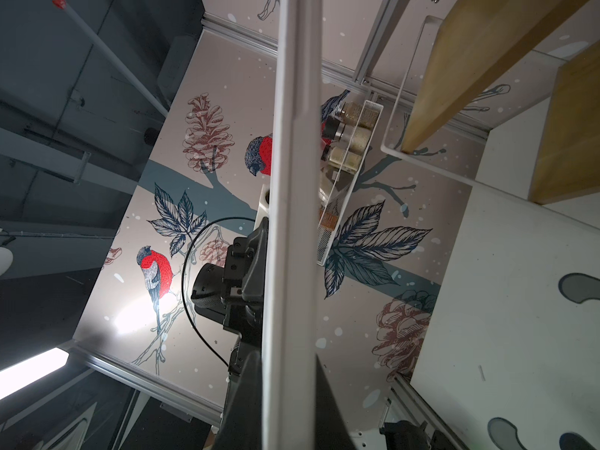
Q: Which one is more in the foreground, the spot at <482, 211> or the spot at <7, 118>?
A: The spot at <482, 211>
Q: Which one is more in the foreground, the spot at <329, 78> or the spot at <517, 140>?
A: The spot at <517, 140>
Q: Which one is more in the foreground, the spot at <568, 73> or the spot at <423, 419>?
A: The spot at <568, 73>
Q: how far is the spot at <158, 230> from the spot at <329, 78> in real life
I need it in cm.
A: 68.5 cm
